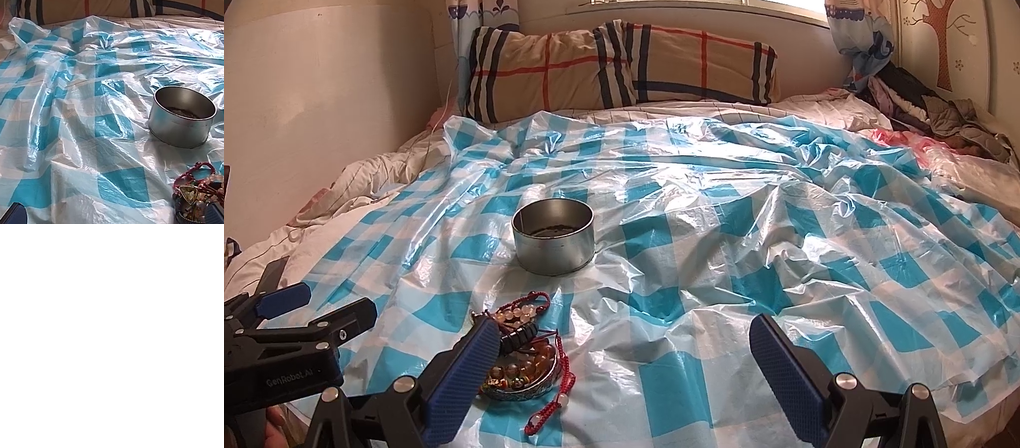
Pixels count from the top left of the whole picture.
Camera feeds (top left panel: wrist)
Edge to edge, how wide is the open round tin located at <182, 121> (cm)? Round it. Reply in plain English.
The estimated width of the open round tin located at <182, 121> is 9 centimetres.

